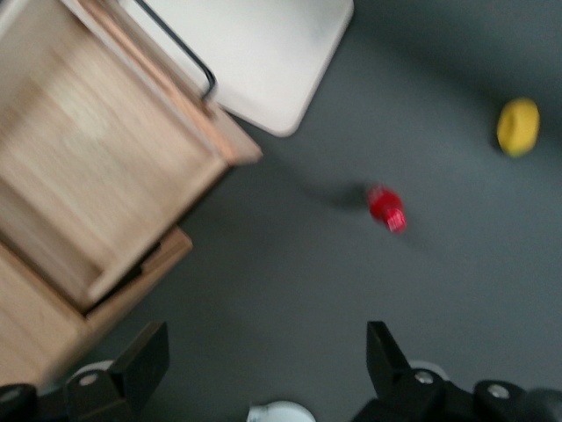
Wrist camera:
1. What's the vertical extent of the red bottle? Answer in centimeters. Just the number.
18.8
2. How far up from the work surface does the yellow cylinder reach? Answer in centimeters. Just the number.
4.5
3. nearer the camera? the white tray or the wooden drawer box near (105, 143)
wooden drawer box
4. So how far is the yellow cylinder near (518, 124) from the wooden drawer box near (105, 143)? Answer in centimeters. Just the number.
62.6
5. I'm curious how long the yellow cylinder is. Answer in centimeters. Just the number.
9.9
